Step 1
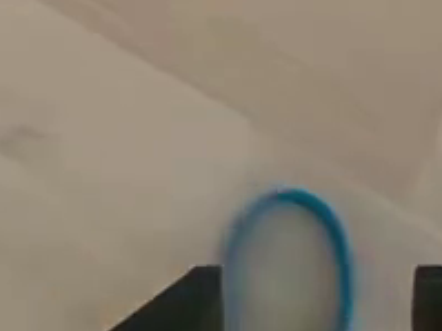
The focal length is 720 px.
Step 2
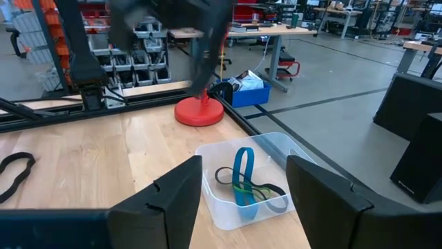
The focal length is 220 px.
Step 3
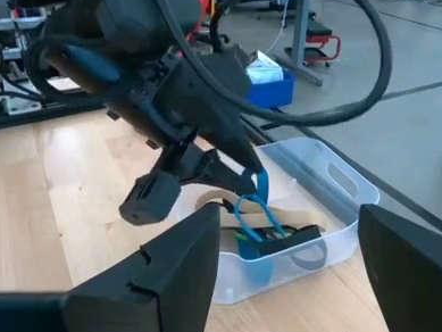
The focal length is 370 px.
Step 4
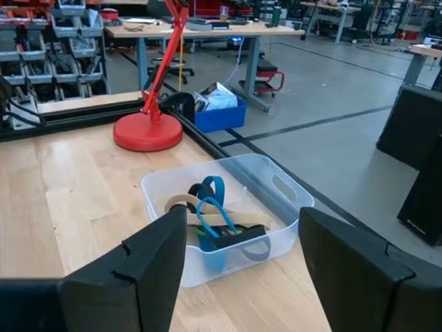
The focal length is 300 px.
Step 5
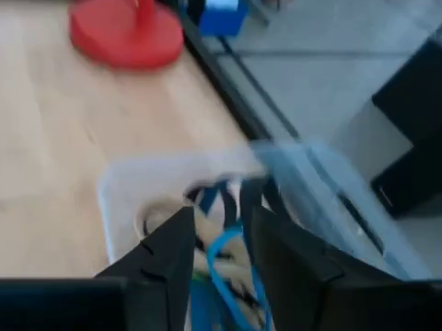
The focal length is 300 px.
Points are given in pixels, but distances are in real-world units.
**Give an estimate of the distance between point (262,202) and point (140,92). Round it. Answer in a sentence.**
My estimate is 0.20 m.

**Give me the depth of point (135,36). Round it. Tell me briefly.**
0.35 m, roughly.

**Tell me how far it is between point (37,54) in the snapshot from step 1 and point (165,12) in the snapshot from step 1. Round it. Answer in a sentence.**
I get 0.04 m.

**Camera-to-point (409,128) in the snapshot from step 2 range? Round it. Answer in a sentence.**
Its depth is about 2.05 m.

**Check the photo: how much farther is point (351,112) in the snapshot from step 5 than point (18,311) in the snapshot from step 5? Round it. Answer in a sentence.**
I'd say 2.12 m.

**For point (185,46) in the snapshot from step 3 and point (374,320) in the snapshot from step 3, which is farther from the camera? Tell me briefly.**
Point (374,320) in the snapshot from step 3, I'd say.

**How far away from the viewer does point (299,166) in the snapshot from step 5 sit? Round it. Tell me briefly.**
Around 0.27 m.

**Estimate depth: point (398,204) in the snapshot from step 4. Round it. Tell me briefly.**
Maybe 1.88 m.

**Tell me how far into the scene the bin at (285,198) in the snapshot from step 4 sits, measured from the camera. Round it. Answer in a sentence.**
The bin at (285,198) in the snapshot from step 4 sits about 0.43 m away.

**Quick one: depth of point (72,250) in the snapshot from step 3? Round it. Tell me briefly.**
About 0.41 m from the camera.

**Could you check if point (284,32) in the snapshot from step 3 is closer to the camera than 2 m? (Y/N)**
N

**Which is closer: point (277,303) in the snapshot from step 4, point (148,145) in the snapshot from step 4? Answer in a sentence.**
Point (277,303) in the snapshot from step 4 is closest.

